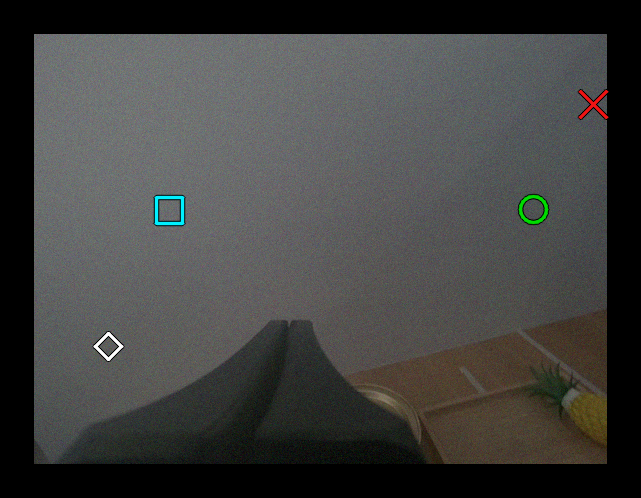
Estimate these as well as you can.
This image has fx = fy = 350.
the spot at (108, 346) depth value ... 22.9 inches.
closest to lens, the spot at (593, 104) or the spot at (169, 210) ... The spot at (169, 210).
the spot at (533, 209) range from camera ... 26.4 inches.
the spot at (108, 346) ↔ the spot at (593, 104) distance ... 36.9 inches.
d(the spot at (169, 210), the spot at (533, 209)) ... 25.7 inches.
